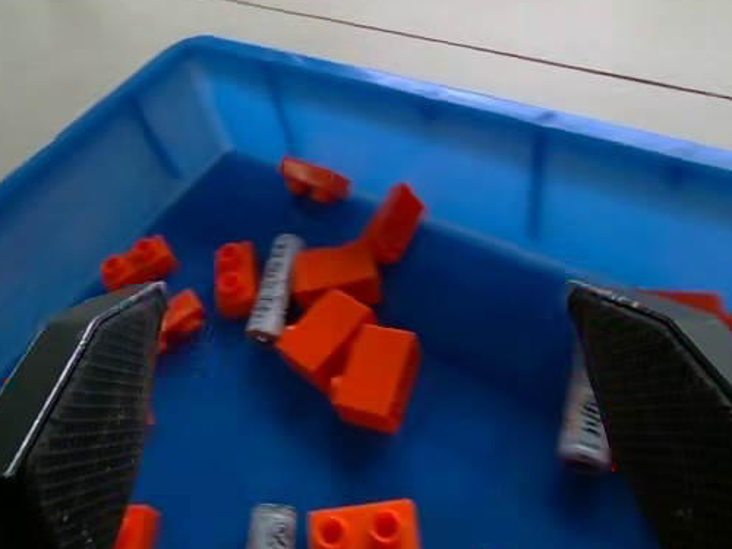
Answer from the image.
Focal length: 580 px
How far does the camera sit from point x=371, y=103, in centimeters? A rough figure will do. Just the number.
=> 21
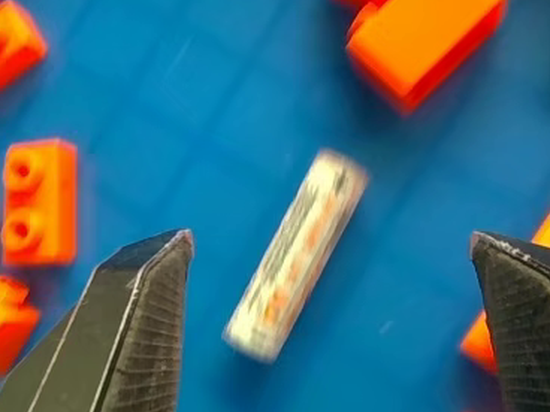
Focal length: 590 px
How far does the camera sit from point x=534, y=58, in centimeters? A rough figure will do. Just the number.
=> 14
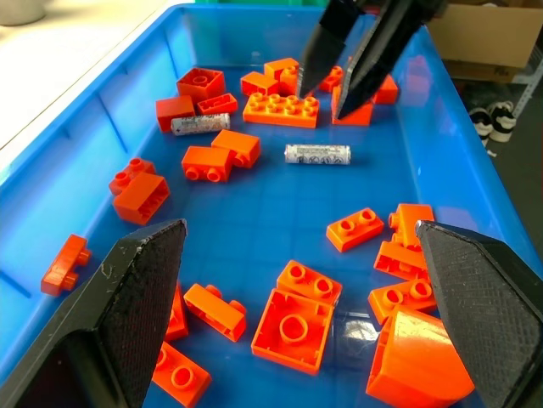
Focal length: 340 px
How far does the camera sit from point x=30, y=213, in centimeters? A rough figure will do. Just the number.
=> 16
